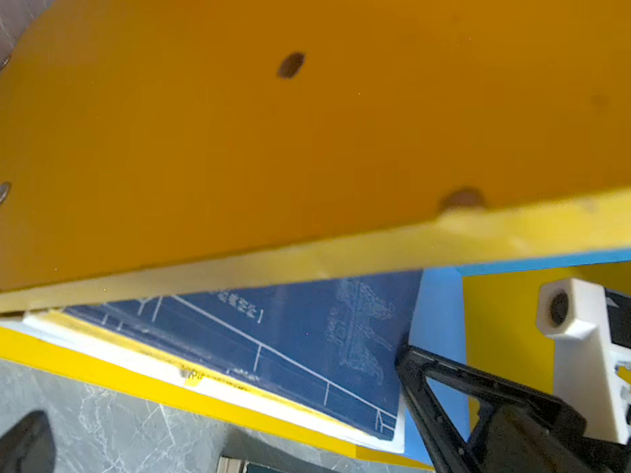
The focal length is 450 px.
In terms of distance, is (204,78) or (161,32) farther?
(161,32)

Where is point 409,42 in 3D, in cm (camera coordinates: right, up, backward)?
(1.4, 2.8, -6.8)

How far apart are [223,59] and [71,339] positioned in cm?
10.8

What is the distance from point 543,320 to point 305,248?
0.279 metres

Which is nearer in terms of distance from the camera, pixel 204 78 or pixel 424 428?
pixel 204 78

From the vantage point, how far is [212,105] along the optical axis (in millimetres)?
94

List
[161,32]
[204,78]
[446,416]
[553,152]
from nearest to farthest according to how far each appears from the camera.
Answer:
[553,152], [204,78], [161,32], [446,416]

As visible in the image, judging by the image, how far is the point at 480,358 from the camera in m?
0.541

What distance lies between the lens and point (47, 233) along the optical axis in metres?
0.116

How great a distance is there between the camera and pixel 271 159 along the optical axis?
7.5cm

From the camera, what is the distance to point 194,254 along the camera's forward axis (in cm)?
7.6

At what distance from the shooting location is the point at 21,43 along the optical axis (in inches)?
10.97

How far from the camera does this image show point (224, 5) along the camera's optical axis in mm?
112

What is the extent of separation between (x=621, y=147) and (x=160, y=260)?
69 mm

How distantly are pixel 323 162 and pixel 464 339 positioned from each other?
0.524 m

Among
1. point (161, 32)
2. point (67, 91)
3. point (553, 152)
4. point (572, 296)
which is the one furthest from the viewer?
point (572, 296)

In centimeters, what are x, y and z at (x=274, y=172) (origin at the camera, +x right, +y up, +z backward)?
(-0.7, 1.0, -7.4)

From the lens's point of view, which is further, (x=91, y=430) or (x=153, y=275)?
(x=91, y=430)

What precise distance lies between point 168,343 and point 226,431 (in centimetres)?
30.6

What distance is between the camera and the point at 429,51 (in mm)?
65

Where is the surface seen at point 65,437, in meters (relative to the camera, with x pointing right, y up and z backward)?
(-0.166, -0.122, -0.299)

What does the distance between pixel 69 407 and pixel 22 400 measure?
3.3cm

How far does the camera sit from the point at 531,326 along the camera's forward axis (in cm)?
52.3
